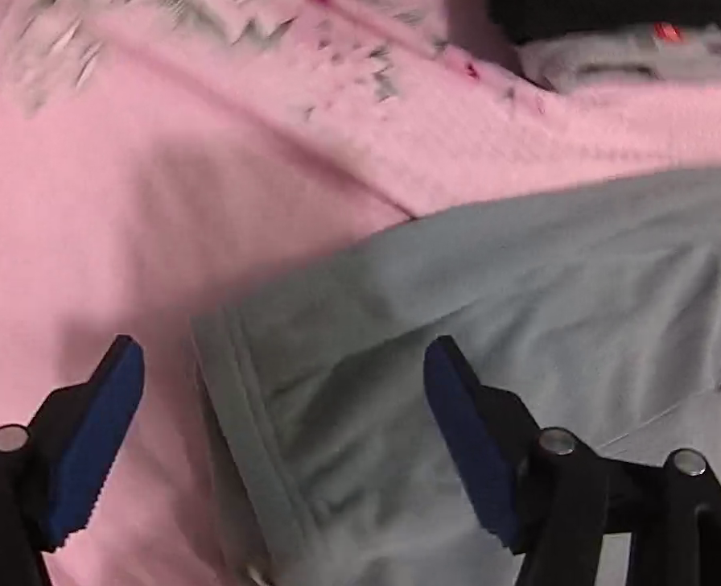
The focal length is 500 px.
Question: what depth is the waistband near [256, 409] at
Use cm.
Answer: 16.6 centimetres.

Question: I'm trying to tell which is farther from the camera, the point at [516, 48] or the point at [153, 222].
Answer: The point at [516, 48].

Question: Let me know the depth of the point at [14, 406]. Use cm.
Answer: 15.8 centimetres.

Question: which is deeper the point at [523, 172] or the point at [505, 283]
Answer: The point at [523, 172].

Question: Quick one: depth of the point at [83, 59]? Use cm.
Answer: 19.6 centimetres.

Question: What's the z-distance of the point at [459, 205] from the camera? Use cm.
Answer: 20.5 centimetres.

